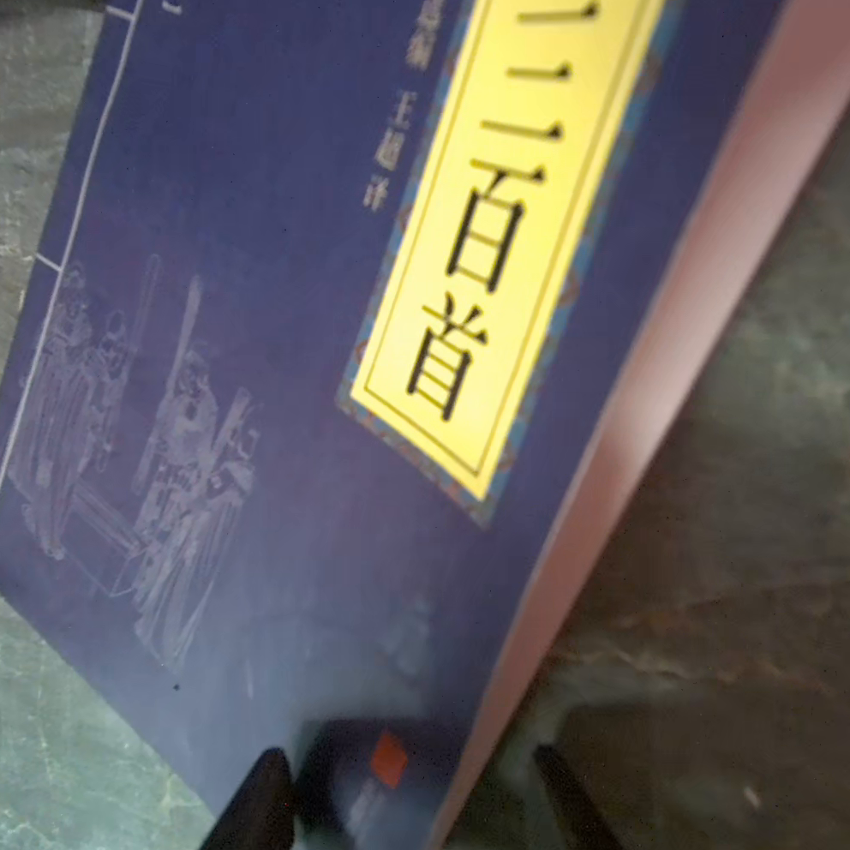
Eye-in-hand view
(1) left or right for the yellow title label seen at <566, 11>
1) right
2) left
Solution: 1
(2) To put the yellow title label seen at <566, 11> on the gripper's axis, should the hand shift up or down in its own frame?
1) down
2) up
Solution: 2
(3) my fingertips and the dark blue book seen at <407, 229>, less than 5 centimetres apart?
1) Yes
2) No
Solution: 2
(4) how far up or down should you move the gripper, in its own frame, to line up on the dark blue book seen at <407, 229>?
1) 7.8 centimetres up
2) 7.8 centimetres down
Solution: 1
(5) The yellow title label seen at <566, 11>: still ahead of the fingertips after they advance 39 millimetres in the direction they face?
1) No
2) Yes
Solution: 1
